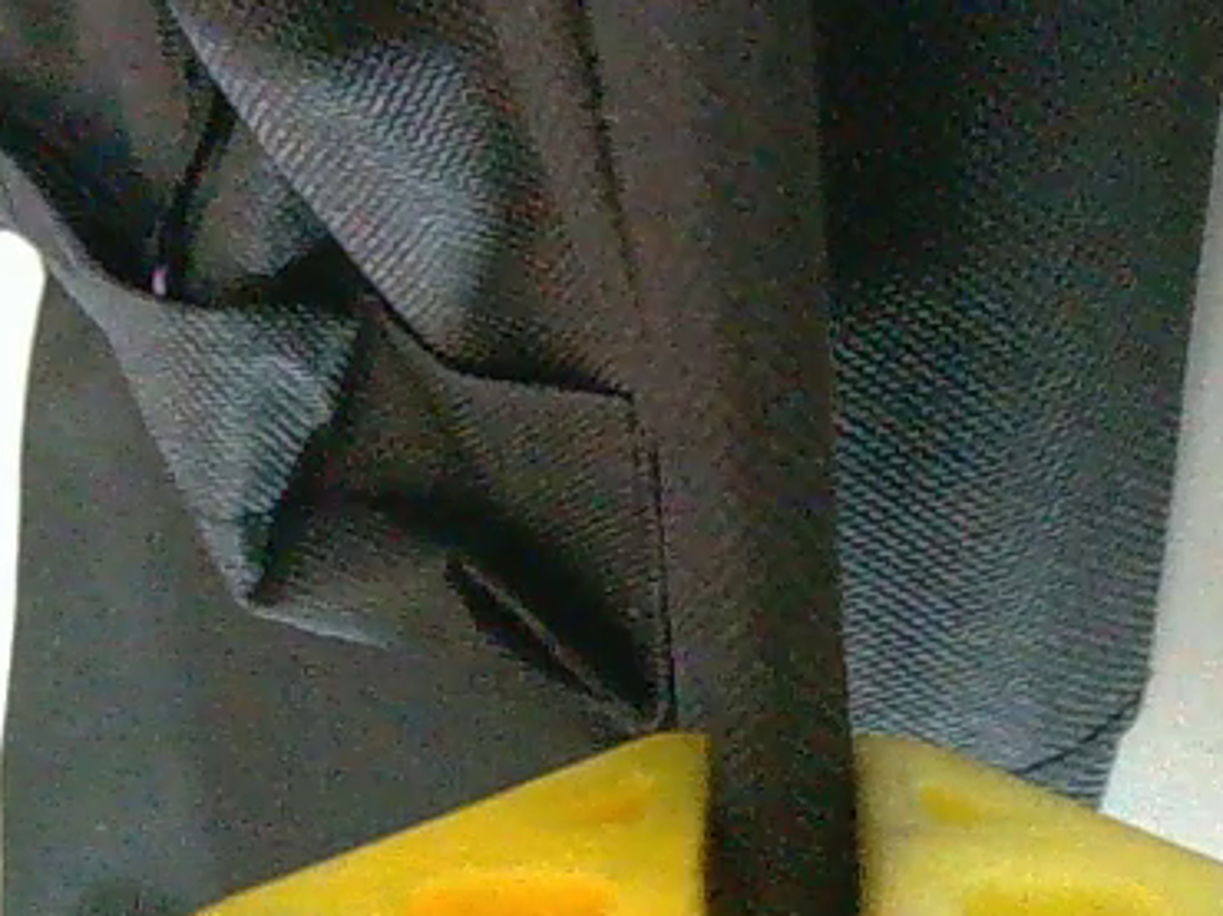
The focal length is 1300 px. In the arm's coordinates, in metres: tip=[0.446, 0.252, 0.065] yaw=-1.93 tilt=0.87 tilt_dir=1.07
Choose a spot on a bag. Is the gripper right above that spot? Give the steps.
Bag: at (748, 368)
Spot straight below the gripper: (1051, 642)
Gap right in the image: about 0.004 m
Gap up in the image: about 0.037 m
Image right, in the arm's axes = (cos(yaw), sin(yaw)) = (cos(-1.93), sin(-1.93)) = (-0.352, -0.936)
Image up, in the arm's axes = (-sin(yaw), cos(yaw)) = (0.936, -0.352)
Move = gap right * image right + gap up * image up = 0.004 * (-0.352, -0.936) + 0.037 * (0.936, -0.352) = (0.033, -0.017) m
Target = tip + move = (0.446, 0.252) + (0.033, -0.017) = (0.479, 0.235) m
Length of the move = sqrt(0.033^2 + (-0.017)^2) = 0.037 m
Lined up (within 0.02 m)? 0.037 >= 0.02, so no
